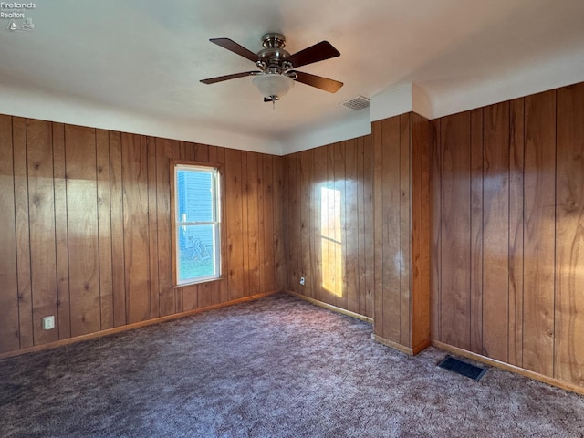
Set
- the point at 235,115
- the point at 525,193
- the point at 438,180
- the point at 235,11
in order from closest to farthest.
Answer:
the point at 235,11 < the point at 525,193 < the point at 438,180 < the point at 235,115

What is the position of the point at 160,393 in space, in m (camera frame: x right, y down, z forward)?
(-0.98, 1.30, 2.09)

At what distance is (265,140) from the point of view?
14.8 feet

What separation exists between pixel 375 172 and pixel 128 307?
3.20 meters

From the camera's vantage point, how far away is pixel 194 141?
3.80 m

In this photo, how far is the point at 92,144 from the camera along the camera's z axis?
3.08 m

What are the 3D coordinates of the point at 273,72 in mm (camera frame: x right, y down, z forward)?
(-121, -944, 1810)

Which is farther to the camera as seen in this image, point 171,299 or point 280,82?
point 171,299

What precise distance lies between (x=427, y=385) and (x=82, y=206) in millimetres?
3694

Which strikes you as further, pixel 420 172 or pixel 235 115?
pixel 235 115

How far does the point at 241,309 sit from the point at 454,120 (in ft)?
11.0

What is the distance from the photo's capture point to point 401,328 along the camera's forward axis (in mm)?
2668

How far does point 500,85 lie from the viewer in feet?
7.82

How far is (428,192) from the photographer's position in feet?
9.12

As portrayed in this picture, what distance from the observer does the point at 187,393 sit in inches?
82.4

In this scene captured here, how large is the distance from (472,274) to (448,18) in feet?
6.72

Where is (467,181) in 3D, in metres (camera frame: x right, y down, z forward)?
(1.61, -0.35, 2.58)

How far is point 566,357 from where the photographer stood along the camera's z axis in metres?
2.10

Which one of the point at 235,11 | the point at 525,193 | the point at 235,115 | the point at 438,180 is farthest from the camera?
the point at 235,115

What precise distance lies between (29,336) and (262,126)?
342 cm

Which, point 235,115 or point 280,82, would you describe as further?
point 235,115

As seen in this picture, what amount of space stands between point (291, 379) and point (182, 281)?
2.14m

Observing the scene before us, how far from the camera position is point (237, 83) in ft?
8.30
